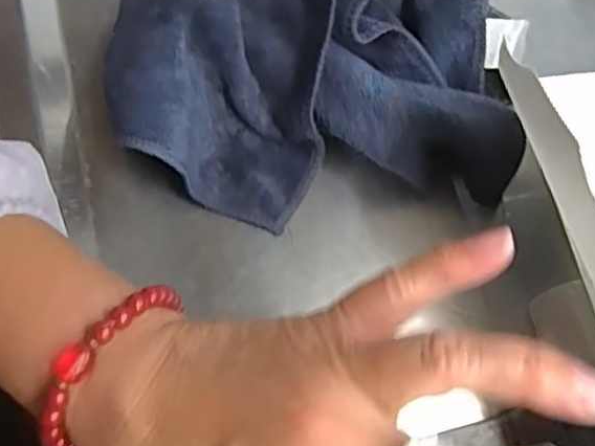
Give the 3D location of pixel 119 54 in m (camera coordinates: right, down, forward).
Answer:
(-0.093, -0.088, 0.362)

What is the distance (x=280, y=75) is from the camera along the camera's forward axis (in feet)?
1.222

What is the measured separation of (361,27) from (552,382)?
0.222 m

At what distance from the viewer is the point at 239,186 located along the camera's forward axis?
1.241 ft

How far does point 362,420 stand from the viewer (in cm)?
19.6

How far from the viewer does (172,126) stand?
34.7 cm

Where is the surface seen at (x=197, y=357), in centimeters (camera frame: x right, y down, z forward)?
(-3.2, 4.3, 22.0)

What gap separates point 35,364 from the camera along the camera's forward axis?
22.4cm

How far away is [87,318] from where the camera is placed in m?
0.228

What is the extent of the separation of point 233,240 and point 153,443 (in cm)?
18.0

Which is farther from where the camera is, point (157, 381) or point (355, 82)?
point (355, 82)

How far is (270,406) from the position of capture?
7.82 inches

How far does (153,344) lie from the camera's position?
0.742ft

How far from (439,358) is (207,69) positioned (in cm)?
23.5

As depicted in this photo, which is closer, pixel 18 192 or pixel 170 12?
pixel 18 192

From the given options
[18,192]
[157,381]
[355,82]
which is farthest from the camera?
[355,82]

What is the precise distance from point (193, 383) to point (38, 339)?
56 millimetres

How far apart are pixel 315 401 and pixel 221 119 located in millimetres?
222

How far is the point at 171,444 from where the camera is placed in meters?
0.201

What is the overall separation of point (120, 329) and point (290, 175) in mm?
178

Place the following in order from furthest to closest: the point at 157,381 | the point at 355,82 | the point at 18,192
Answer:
1. the point at 355,82
2. the point at 18,192
3. the point at 157,381

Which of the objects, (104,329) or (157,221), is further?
(157,221)

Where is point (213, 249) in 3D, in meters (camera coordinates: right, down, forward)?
(-0.046, 0.014, 0.374)
